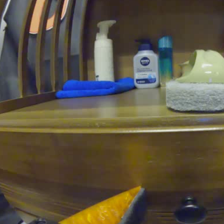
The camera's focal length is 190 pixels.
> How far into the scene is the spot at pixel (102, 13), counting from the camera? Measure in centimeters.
Around 59.5 cm.
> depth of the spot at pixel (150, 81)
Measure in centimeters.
The camera is 53.2 cm from the spot at pixel (150, 81).
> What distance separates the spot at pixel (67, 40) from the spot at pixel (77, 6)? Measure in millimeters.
It's about 159 mm.
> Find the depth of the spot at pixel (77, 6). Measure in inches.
Somewhere near 19.4 in.
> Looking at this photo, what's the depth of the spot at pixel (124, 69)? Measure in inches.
About 24.2 in from the camera.
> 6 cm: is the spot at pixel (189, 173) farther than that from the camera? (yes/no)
Yes.
